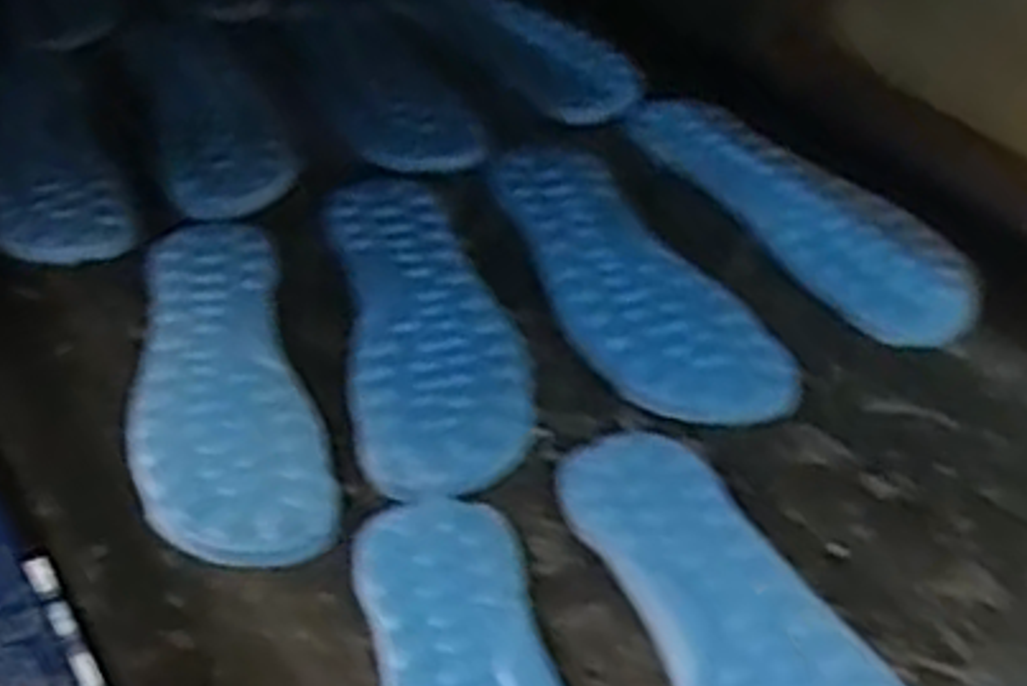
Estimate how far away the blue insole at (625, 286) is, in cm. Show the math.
Opposite edges: (493, 160), (760, 424)
Actual size ≈ 19.3 cm
Apparent size = √((760 − 493)² + (424 − 160)²) = 375 px
Focal length ≈ 1430 px
Distance from the camera = focal length × actual size / apparent size = 1430 × 19.3 / 375 = 73.6 cm
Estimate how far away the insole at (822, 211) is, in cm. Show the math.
Opposite edges: (650, 99), (960, 340)
Actual size ≈ 21.2 cm
Apparent size = √((960 − 650)² + (340 − 99)²) = 393 px
Distance from the camera = focal length × actual size / apparent size = 1430 × 21.2 / 393 = 77.1 cm
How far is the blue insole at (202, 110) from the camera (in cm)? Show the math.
Opposite edges: (185, 24), (240, 219)
Actual size ≈ 12.6 cm
Apparent size = √((240 − 185)² + (219 − 24)²) = 203 px
Distance from the camera = focal length × actual size / apparent size = 1430 × 12.6 / 203 = 88.8 cm
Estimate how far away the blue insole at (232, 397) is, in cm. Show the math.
Opposite edges: (182, 227), (279, 568)
Actual size ≈ 16.8 cm
Apparent size = √((279 − 182)² + (568 − 227)²) = 355 px
Distance from the camera = focal length × actual size / apparent size = 1430 × 16.8 / 355 = 67.7 cm
